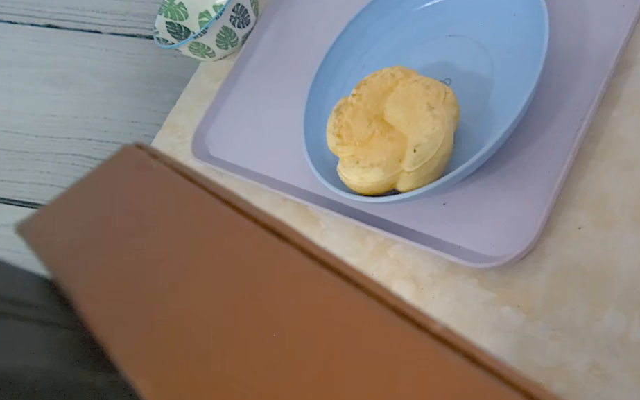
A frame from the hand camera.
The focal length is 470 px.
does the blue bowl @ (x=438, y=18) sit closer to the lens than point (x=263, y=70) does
Yes
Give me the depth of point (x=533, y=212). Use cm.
26.3 centimetres
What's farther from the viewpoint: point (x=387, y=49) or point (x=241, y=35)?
Point (x=241, y=35)
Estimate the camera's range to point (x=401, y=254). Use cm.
31.6 centimetres
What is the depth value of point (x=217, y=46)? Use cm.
53.4 centimetres
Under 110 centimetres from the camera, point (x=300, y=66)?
Yes
